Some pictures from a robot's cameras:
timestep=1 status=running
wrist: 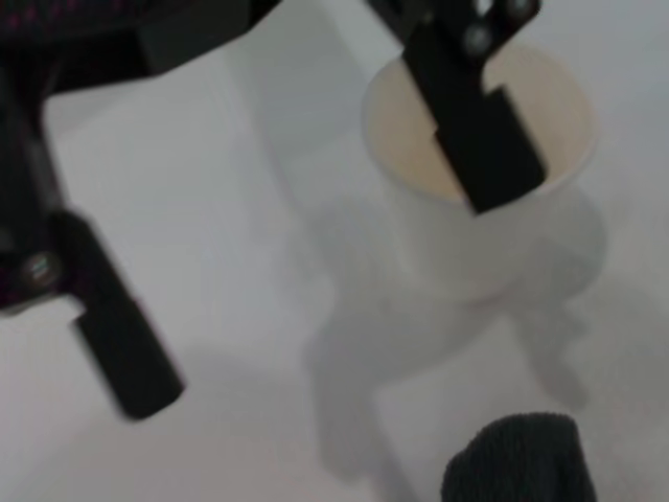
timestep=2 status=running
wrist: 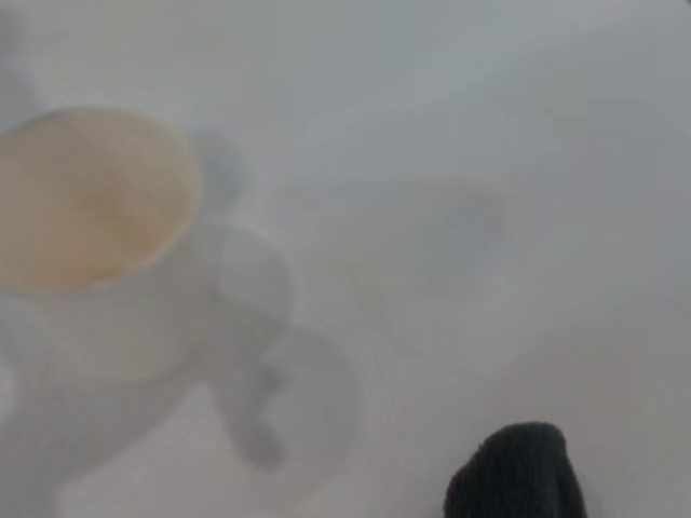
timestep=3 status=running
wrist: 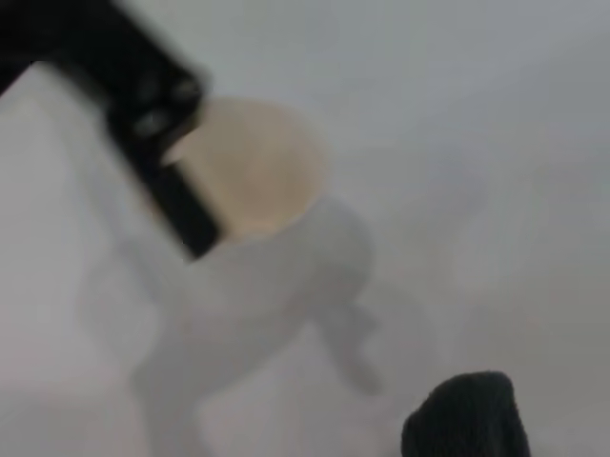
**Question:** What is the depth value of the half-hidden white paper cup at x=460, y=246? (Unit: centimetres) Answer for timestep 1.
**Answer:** Depth: 21.7 cm.

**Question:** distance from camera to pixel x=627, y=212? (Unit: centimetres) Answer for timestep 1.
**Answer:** The camera is 27.8 cm from pixel x=627, y=212.

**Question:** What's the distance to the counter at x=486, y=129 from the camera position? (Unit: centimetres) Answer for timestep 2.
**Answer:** The counter at x=486, y=129 sits about 33.2 cm away.

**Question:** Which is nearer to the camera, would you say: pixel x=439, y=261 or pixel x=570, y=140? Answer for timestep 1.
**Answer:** The closer one is pixel x=570, y=140.

